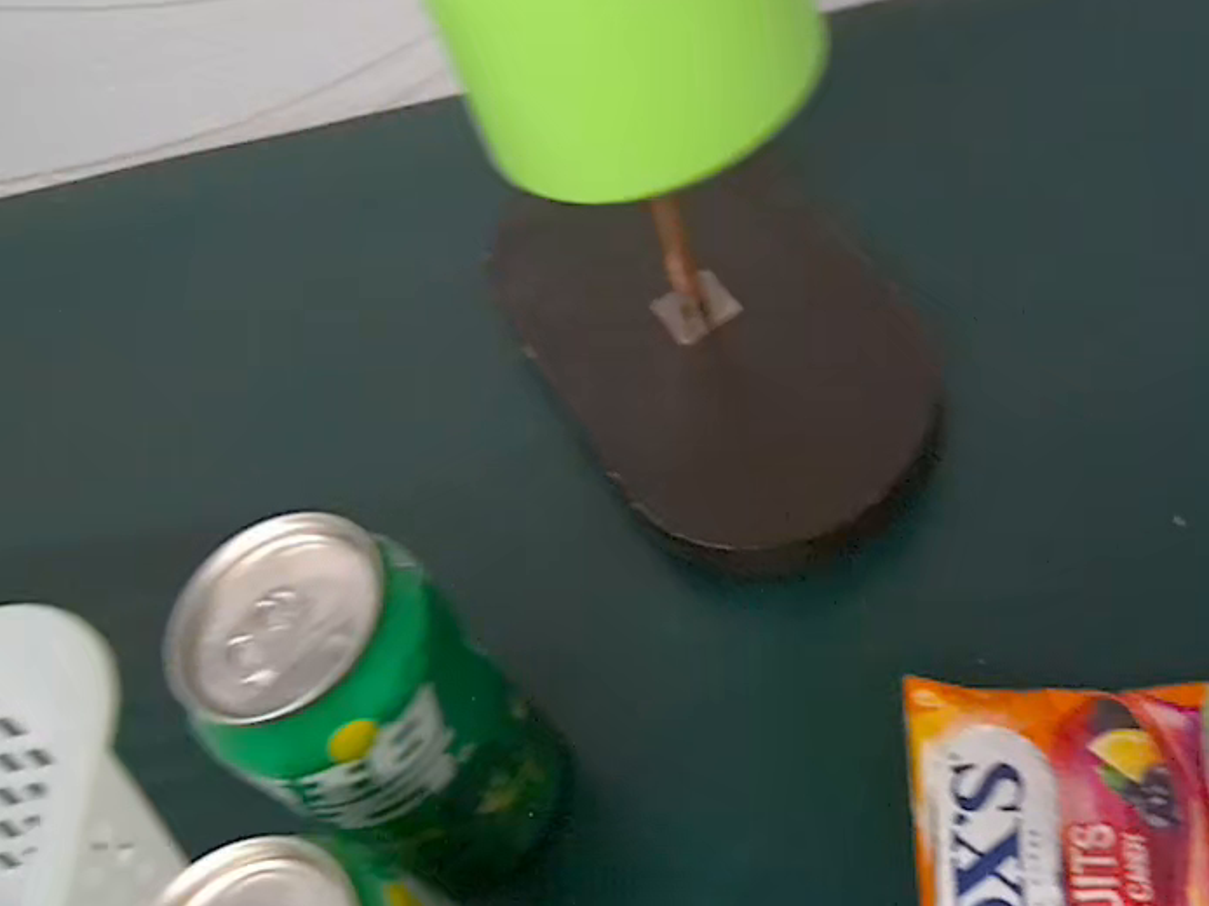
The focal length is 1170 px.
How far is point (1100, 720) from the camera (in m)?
0.339
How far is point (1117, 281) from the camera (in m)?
0.454
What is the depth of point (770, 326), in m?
0.448
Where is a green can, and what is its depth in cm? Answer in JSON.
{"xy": [337, 692], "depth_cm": 28.6}
